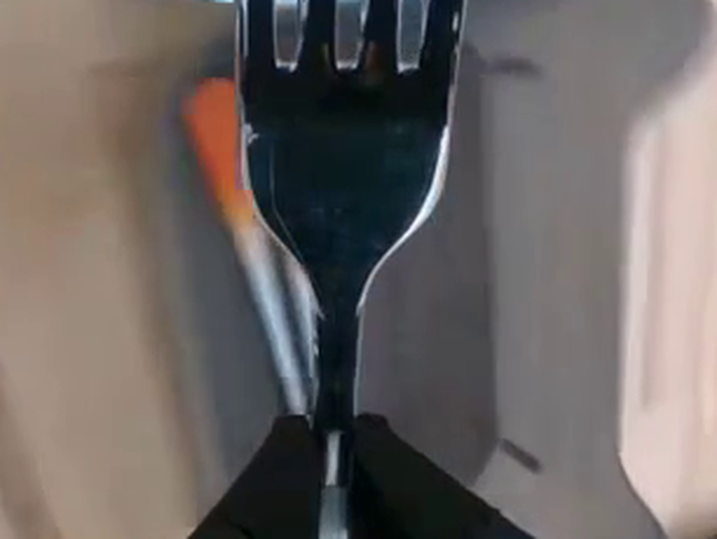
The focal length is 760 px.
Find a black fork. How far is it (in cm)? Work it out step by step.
Location: (343, 120)
Opposite edges: (247, 174), (441, 174)
Apparent span = 441 - 247 = 194 px
Physical span ~ 2.5 cm
Depth = focal length * physical span / apparent span = 760 * 2.5 / 194 = 9.8 cm
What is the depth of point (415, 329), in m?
0.28
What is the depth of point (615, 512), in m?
0.35
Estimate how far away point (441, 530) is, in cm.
7.2
